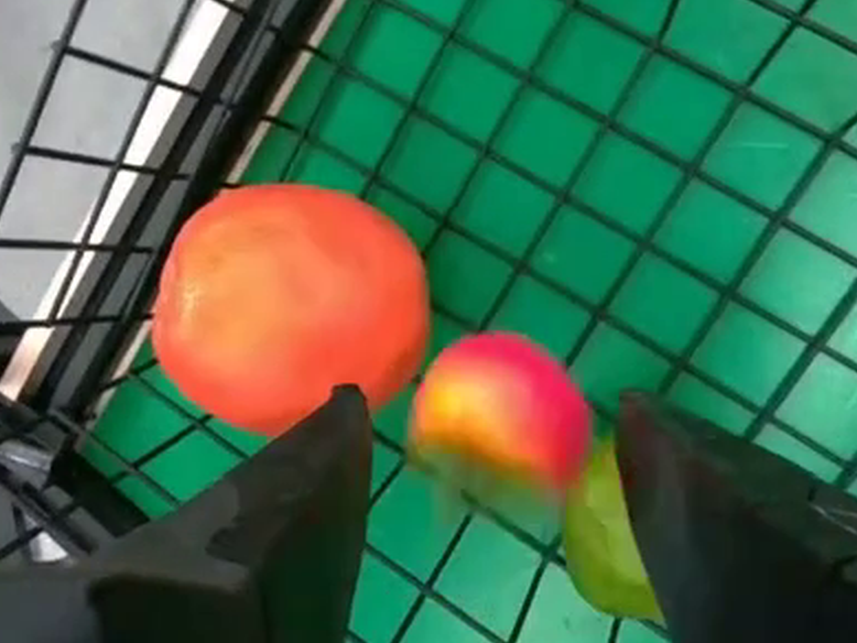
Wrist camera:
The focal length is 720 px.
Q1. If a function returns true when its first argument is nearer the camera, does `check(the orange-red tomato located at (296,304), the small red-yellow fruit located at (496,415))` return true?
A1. no

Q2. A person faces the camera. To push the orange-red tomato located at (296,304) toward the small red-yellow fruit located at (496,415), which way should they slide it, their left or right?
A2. left

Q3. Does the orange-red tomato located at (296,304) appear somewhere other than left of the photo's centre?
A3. no

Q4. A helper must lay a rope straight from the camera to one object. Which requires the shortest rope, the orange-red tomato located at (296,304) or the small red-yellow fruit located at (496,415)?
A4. the small red-yellow fruit

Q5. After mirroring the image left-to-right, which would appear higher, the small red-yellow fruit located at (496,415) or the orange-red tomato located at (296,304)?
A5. the orange-red tomato

